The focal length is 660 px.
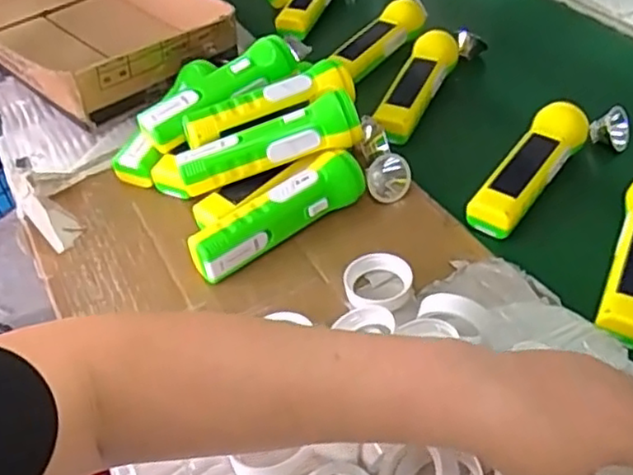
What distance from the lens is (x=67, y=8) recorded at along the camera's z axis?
0.844 m

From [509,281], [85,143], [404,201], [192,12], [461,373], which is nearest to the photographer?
[461,373]

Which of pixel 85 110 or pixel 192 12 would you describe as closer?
pixel 85 110

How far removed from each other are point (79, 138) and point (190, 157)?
0.575ft

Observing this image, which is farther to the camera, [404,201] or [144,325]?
[404,201]

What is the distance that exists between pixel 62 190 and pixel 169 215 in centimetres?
11.3

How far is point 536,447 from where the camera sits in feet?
1.010

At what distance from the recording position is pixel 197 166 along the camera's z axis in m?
0.557

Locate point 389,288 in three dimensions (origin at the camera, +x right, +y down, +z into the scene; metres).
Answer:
(0.059, 0.041, 0.530)

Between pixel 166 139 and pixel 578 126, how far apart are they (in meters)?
0.368

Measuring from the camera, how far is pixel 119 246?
22.72 inches

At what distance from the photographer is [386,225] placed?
582 mm

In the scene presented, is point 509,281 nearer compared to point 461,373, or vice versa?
point 461,373

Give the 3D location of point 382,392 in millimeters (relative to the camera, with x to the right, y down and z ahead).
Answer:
(31, 72, 308)

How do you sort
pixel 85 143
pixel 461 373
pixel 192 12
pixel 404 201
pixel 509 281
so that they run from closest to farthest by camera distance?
pixel 461 373, pixel 509 281, pixel 404 201, pixel 85 143, pixel 192 12

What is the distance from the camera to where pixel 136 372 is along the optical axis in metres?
0.309

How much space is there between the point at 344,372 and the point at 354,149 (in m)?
0.329

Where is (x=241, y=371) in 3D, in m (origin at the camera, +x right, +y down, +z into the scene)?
(-0.036, 0.064, 0.315)

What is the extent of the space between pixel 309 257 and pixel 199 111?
162 mm

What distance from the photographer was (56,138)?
685mm

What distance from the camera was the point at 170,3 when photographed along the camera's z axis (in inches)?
30.94

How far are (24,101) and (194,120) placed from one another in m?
0.260

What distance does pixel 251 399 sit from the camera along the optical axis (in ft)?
1.021
